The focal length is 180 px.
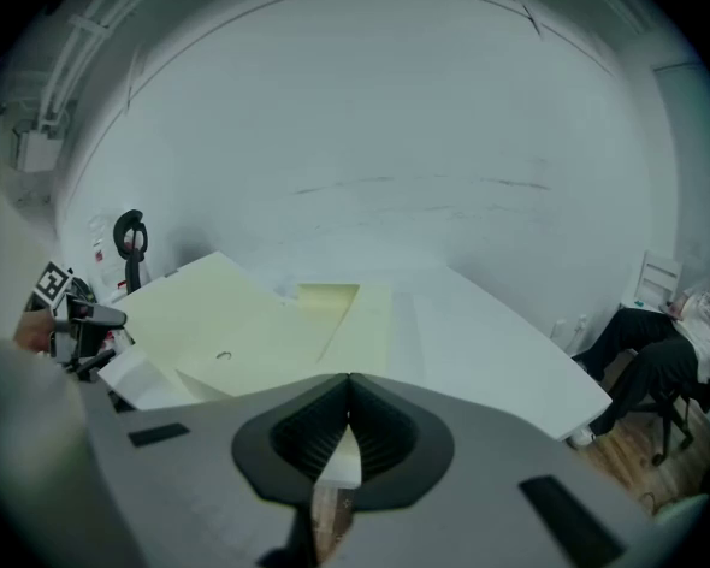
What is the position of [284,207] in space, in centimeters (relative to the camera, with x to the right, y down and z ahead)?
(-25.2, -27.5, 60.2)

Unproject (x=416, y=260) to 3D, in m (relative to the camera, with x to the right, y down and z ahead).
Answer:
(0.224, -0.085, 0.636)

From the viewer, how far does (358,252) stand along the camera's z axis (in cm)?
64.0

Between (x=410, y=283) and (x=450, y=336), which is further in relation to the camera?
(x=410, y=283)

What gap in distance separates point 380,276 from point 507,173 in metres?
0.616

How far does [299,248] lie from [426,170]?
523 millimetres

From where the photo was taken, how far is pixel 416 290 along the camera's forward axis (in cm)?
45.4

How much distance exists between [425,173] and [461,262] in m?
0.343

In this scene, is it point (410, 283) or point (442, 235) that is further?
point (442, 235)

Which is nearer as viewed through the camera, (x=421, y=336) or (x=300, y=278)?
(x=421, y=336)

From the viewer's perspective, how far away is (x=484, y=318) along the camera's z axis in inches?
11.76

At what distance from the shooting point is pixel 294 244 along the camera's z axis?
646 mm

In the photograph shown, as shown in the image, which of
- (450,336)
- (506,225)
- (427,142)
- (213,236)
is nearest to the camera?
(450,336)

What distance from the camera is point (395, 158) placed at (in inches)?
20.61

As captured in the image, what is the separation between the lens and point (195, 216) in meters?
0.625

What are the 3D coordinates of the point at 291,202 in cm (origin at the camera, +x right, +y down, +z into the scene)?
(-22.3, -28.8, 59.4)

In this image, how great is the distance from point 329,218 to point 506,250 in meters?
0.688

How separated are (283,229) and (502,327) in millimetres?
694

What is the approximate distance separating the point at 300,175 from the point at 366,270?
41.1cm

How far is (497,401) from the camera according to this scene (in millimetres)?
148

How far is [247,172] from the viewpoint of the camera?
56.1 cm

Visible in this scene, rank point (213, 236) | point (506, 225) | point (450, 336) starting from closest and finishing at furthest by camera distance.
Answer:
point (450, 336), point (506, 225), point (213, 236)

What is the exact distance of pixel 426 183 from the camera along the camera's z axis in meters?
0.543
